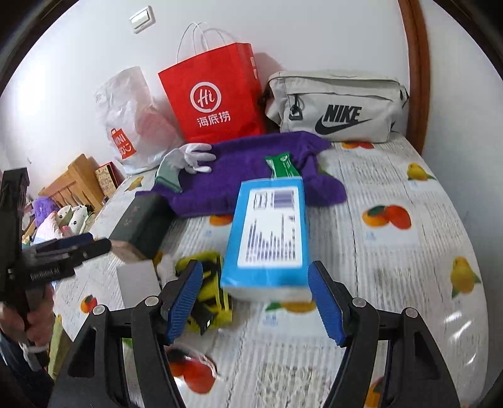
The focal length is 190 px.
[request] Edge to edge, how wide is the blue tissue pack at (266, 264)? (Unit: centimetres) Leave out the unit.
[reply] 8.7
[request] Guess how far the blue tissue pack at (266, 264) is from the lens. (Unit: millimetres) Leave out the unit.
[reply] 183
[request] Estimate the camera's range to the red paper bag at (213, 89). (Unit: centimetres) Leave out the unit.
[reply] 39.3
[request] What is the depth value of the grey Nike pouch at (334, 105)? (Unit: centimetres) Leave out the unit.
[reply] 36.0
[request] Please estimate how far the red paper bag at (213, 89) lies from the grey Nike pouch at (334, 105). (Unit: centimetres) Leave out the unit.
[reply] 28.6
